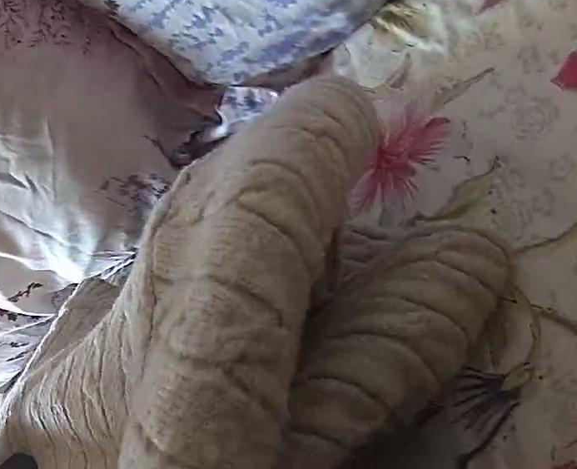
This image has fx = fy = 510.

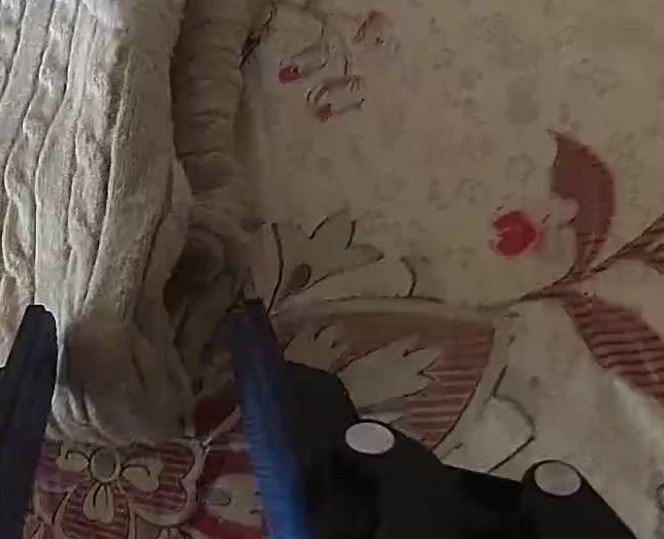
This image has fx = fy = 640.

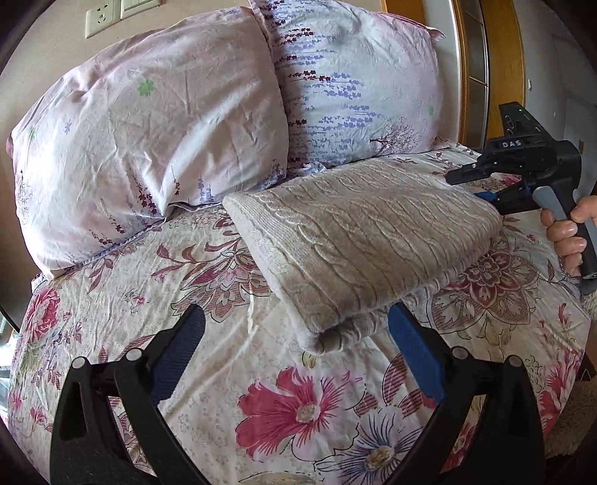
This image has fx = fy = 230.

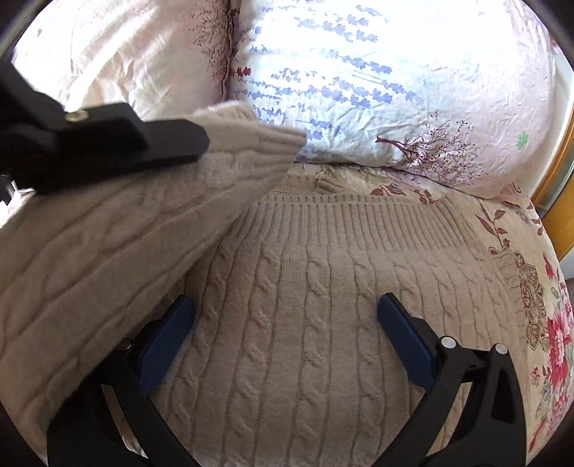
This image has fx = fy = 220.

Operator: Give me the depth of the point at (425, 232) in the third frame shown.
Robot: 0.154 m
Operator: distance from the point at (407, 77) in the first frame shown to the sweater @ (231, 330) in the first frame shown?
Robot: 0.123 m
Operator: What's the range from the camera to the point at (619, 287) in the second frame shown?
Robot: 0.126 m
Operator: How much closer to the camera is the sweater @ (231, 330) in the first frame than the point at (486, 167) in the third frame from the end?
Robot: 0.068 m
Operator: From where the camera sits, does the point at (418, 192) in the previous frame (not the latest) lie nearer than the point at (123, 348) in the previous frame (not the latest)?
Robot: No
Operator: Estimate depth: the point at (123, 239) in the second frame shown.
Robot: 0.119 m
